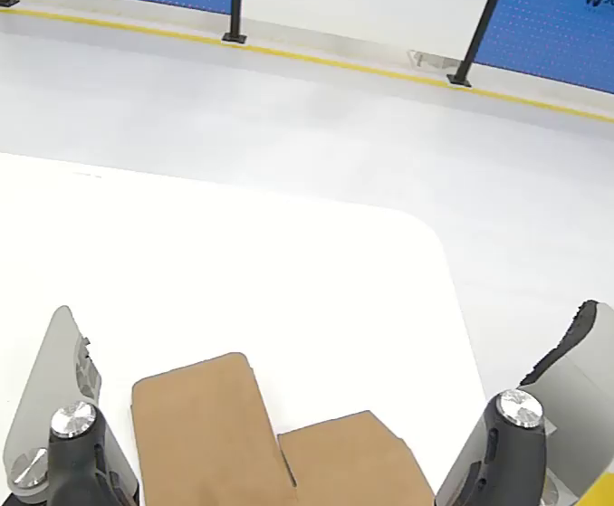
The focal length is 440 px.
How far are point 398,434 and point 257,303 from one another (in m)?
0.146

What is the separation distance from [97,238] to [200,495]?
238 millimetres

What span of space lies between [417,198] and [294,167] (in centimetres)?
52.5

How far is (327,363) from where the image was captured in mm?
320

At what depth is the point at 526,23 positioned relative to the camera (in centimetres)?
269.7

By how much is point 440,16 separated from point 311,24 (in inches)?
31.31

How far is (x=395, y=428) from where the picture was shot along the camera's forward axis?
0.946ft

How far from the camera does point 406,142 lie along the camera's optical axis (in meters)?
2.169

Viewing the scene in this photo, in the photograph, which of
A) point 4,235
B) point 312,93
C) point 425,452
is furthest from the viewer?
point 312,93

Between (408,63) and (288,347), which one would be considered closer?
(288,347)

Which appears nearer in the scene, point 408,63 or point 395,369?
point 395,369

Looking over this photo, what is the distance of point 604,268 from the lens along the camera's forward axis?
169.9 cm

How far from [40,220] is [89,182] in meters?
0.065

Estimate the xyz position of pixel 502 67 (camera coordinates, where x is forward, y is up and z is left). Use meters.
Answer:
(2.883, 1.194, -1.242)

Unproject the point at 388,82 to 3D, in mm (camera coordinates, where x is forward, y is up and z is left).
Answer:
(2697, 1007, -455)

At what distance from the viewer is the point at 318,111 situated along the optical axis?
2.236m

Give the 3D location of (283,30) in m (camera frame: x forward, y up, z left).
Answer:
(2.796, 1.365, 0.176)

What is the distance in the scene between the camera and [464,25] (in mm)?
2735

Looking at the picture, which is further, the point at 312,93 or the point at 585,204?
the point at 312,93

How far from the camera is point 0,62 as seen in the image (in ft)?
6.792

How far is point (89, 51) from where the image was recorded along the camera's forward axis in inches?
90.76

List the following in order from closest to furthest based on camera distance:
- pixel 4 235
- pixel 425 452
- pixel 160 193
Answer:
1. pixel 425 452
2. pixel 4 235
3. pixel 160 193

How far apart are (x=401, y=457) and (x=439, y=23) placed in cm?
299.1
